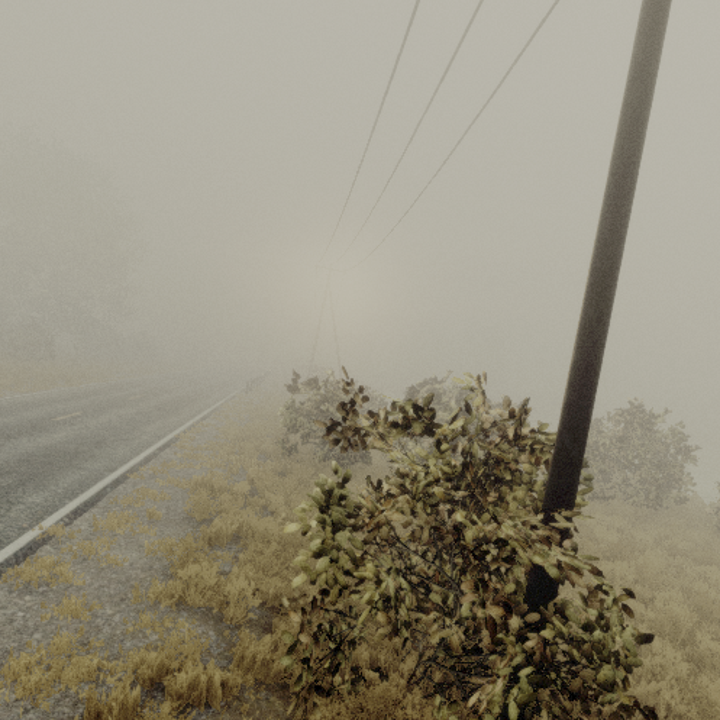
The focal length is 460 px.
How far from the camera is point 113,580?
6648mm

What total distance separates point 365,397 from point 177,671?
339cm

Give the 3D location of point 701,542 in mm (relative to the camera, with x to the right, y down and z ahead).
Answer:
(9108, 4904, 11913)

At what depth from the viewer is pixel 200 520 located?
9278mm

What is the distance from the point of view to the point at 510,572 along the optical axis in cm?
454

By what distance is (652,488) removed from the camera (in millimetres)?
14089

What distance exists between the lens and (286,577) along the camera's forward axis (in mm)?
7333

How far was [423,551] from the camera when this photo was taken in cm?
540

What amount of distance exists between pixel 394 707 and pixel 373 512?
212 cm

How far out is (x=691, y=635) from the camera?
7.22 m

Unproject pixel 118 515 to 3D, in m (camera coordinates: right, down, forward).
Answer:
(-4.72, 3.07, 9.03)

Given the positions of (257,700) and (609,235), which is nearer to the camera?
(609,235)

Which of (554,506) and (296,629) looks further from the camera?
(296,629)

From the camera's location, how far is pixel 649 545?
11.2 meters

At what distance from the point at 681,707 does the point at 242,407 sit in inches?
966

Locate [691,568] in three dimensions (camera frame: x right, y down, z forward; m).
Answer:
(7.70, 4.87, 10.35)

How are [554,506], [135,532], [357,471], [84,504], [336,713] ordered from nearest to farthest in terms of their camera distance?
[554,506], [336,713], [135,532], [84,504], [357,471]

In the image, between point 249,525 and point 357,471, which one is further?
point 357,471

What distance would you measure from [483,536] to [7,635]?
214 inches

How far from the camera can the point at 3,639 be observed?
5108mm

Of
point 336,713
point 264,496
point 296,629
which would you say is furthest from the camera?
point 264,496

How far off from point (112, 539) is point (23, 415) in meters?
10.4
